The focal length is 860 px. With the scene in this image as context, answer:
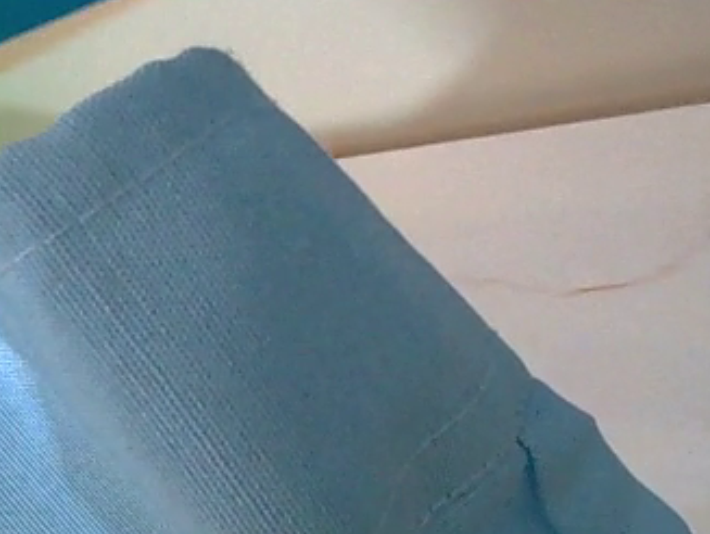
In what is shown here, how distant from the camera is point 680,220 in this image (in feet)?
0.979

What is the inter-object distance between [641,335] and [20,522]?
0.804 feet

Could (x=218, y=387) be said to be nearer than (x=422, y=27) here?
Yes

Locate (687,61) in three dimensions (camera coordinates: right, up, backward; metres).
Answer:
(0.111, 0.068, -0.297)

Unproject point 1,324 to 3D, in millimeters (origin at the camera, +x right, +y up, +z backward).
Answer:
(-34, -5, -80)

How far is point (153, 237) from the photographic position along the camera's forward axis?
0.077 m

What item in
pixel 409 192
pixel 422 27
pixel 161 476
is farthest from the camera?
pixel 409 192

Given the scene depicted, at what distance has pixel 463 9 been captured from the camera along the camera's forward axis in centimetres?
29.2

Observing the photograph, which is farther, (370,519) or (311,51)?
(311,51)

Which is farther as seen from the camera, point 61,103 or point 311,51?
point 61,103

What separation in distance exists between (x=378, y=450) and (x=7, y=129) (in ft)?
1.427

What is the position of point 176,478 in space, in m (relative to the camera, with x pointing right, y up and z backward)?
(-0.016, -0.019, -0.073)

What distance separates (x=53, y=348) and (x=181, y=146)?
2.2 centimetres

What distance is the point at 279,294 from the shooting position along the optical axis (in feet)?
0.268

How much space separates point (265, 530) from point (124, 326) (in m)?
0.022

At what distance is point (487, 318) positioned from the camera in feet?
1.092

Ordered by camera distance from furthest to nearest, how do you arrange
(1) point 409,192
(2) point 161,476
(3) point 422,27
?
(1) point 409,192, (3) point 422,27, (2) point 161,476

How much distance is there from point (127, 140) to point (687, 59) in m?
0.260

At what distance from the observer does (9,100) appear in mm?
425

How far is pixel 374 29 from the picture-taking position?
12.29 inches

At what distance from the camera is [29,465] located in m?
0.089

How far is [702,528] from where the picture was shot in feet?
0.859
